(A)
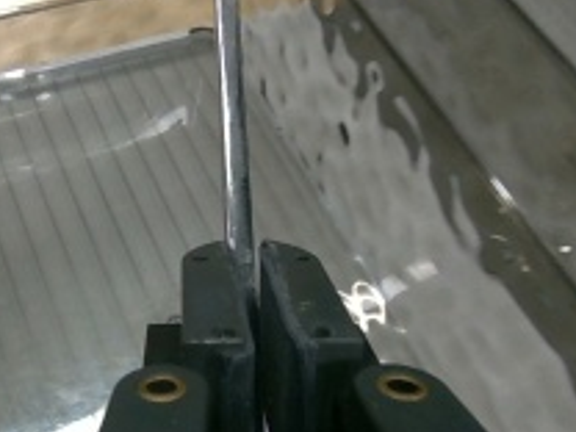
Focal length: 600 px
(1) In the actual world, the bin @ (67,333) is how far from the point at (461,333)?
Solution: The distance from the bin @ (67,333) to the point at (461,333) is 125 millimetres.
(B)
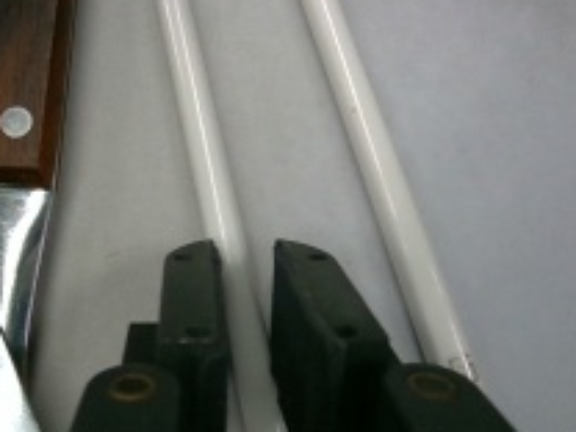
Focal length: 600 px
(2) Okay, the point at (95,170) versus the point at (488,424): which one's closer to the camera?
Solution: The nearer to the camera, of the point at (95,170) and the point at (488,424), is the point at (488,424).
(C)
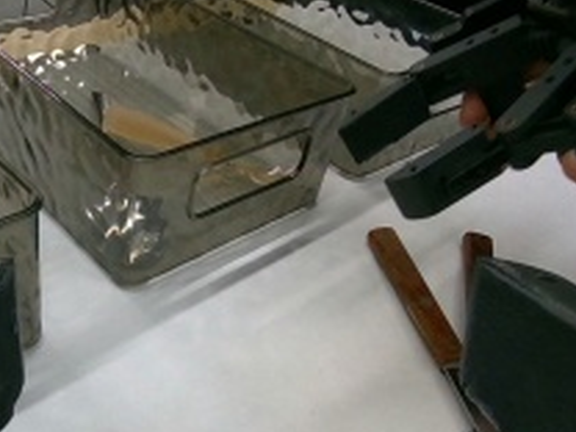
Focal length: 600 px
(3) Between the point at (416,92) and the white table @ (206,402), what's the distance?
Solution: The 3D distance between the point at (416,92) and the white table @ (206,402) comes to 168 millimetres.
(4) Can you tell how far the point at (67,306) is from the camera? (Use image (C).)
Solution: The distance from the camera to the point at (67,306) is 271 millimetres.
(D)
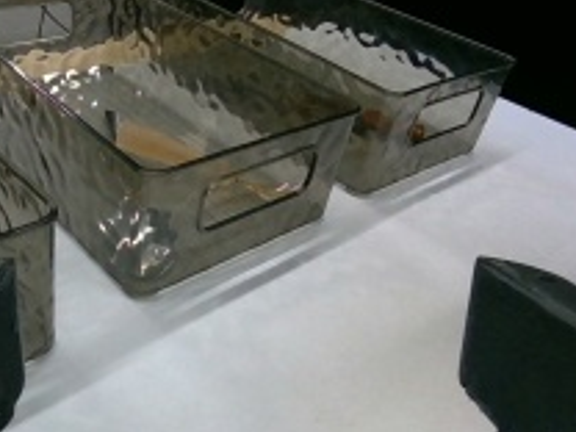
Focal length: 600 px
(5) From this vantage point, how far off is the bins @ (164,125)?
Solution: From where the picture was taken, the bins @ (164,125) is about 447 millimetres away.
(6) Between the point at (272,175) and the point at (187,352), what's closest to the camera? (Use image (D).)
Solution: Out of the point at (272,175) and the point at (187,352), closest to the camera is the point at (187,352).
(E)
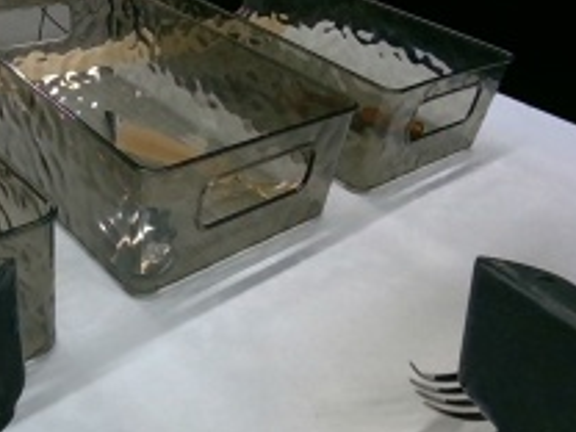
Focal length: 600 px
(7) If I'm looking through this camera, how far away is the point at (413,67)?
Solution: The point at (413,67) sits 540 millimetres from the camera.
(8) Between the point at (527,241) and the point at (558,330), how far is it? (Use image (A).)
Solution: The estimated distance from the point at (527,241) to the point at (558,330) is 23 millimetres.
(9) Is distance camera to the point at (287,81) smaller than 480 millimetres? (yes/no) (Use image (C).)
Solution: yes
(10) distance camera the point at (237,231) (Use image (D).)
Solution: The point at (237,231) appears at a camera distance of 327 millimetres.
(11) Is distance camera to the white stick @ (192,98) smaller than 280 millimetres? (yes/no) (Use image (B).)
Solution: yes
